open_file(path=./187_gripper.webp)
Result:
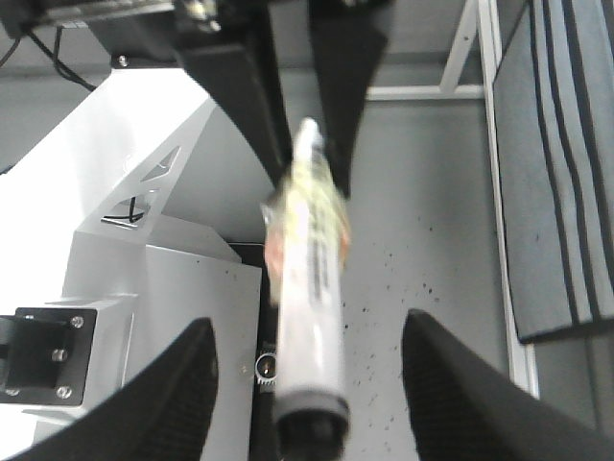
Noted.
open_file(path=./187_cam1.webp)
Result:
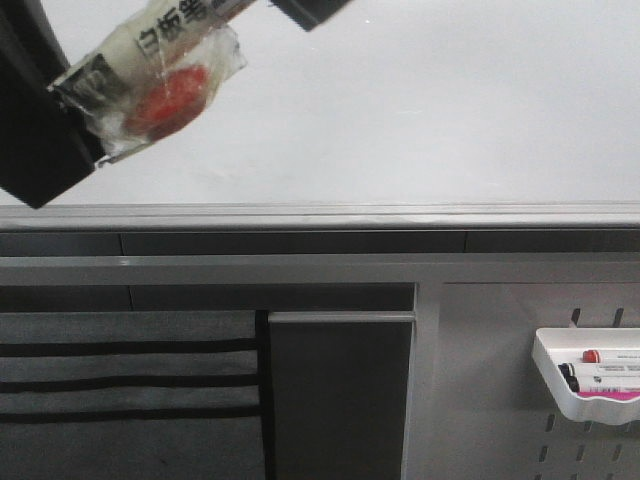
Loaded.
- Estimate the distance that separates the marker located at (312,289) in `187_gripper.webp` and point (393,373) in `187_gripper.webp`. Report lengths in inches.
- 38.6in
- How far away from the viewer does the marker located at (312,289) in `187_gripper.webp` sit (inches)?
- 4.3in
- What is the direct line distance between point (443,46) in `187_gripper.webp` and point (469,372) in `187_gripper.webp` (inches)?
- 44.1in
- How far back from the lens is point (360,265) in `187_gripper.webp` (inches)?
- 43.1in
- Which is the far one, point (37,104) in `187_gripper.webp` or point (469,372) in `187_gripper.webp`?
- point (37,104) in `187_gripper.webp`
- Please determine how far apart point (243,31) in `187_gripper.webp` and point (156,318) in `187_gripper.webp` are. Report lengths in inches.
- 21.6in
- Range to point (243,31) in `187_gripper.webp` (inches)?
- 4.7in
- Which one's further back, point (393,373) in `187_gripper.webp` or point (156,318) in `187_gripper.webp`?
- point (393,373) in `187_gripper.webp`
